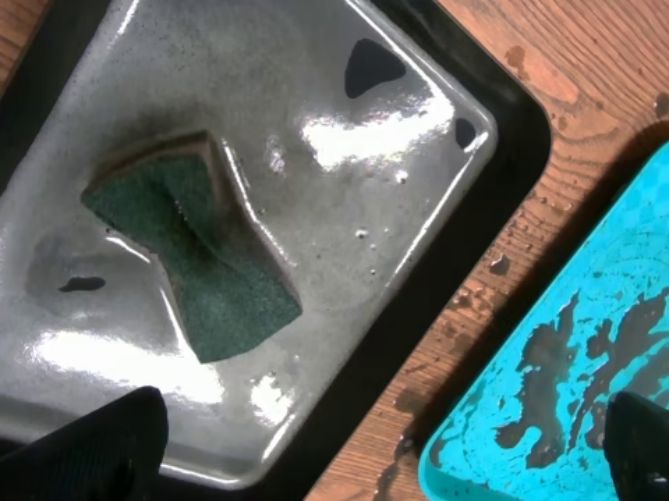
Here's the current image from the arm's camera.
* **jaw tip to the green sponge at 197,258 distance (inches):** 4.7
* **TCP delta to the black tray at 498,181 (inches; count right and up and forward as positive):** 2.2, 0.1, 5.9
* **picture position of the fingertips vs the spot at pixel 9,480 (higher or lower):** higher
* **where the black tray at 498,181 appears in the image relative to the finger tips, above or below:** above
